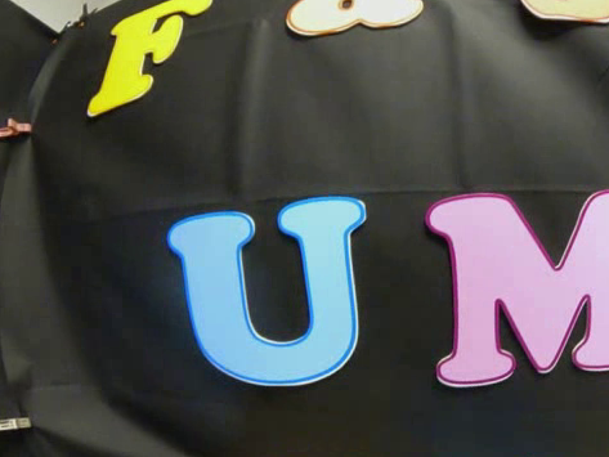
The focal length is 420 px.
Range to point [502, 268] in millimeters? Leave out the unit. 510
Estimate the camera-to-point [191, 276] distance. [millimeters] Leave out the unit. 665
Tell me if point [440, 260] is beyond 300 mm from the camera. Yes.
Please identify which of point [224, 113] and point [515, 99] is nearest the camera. point [515, 99]
